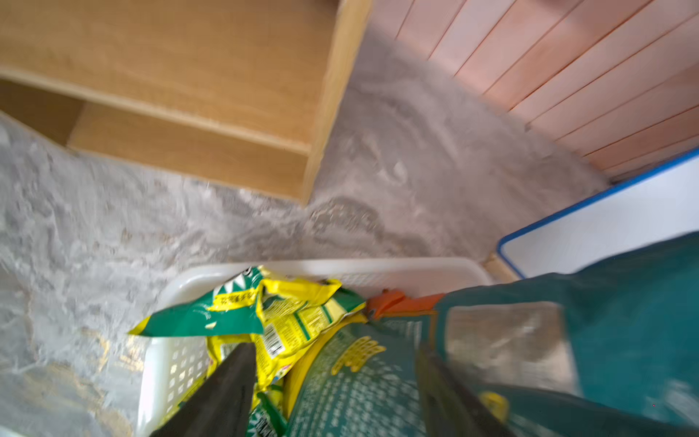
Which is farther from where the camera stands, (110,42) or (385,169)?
(385,169)

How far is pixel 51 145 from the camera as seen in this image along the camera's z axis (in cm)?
33.1

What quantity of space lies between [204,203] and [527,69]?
1.948ft

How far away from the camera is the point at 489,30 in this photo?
0.425 meters

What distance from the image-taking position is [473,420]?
6.4cm

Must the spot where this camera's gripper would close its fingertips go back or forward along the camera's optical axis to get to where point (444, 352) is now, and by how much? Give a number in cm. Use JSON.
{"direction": "forward", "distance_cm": 9.4}

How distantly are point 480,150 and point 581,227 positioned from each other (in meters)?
0.259

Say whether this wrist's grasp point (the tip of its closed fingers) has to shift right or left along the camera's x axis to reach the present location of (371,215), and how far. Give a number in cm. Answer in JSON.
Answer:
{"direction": "right", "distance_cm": 5.5}

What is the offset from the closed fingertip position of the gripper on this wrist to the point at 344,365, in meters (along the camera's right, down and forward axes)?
(0.006, 0.064, 0.107)

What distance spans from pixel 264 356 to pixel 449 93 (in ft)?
1.735

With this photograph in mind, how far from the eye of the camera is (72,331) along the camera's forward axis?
0.292 meters

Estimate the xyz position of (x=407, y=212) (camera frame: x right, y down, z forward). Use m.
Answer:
(0.120, -0.006, 0.412)

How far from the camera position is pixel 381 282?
11.55 inches

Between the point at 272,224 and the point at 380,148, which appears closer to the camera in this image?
the point at 272,224

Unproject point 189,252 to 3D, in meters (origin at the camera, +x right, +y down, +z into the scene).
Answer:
(-0.202, 0.046, 0.335)

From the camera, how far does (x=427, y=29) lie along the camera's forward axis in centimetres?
46.7

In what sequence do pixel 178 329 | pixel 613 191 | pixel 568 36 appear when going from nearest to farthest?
pixel 178 329
pixel 613 191
pixel 568 36

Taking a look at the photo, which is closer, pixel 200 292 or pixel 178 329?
pixel 178 329

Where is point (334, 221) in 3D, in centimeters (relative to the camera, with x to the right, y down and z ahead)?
(-0.3, 0.8, 38.3)

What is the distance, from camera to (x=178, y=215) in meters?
0.343

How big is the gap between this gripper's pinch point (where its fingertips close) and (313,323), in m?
0.160

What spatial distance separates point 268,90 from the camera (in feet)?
0.724

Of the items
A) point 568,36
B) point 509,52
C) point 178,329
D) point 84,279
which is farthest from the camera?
point 509,52

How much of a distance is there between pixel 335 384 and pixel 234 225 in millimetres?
245

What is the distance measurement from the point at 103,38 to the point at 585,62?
2.116 ft

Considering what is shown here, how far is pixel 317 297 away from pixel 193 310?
0.109 metres

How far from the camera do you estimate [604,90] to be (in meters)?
0.421
